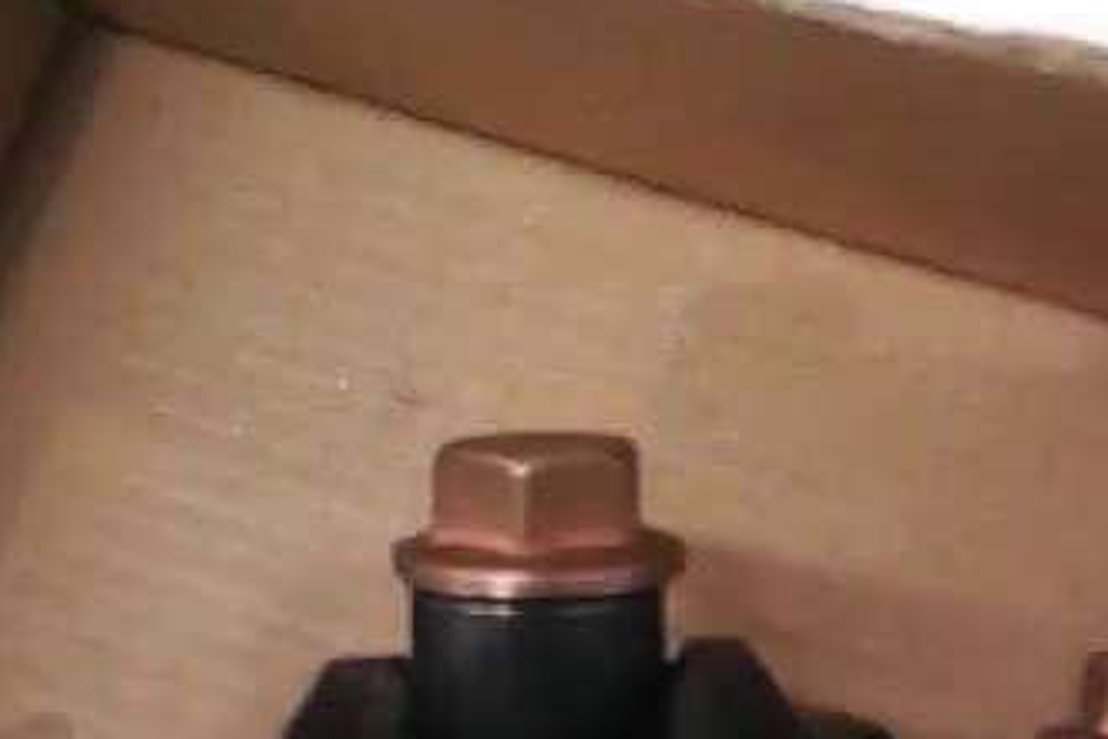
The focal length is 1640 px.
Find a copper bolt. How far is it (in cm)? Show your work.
Position in the image: (535, 508)
Endpoints: (537, 435), (537, 596)
Apparent size = 596 - 435 = 161 px
True size ≈ 1.1 cm
Depth = focal length * true size / apparent size = 1640 * 1.1 / 161 = 11.2 cm
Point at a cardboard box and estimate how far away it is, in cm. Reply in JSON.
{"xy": [41, 196], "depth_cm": 16.1}
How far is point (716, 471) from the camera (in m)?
0.148
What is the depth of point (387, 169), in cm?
15.8
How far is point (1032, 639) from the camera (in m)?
0.142
